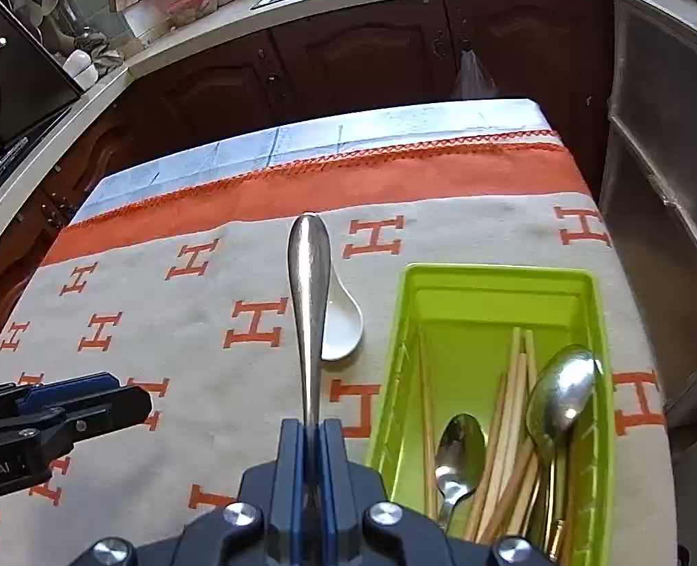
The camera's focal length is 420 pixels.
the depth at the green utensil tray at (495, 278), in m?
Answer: It's about 0.236m away.
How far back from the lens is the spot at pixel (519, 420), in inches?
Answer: The depth is 8.1in.
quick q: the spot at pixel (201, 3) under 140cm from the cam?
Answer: Yes
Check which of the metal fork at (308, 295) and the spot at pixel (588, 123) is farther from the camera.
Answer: the spot at pixel (588, 123)
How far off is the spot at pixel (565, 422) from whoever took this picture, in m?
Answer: Its depth is about 0.180m.
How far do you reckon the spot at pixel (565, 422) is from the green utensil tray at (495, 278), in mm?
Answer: Around 93mm, point to point.
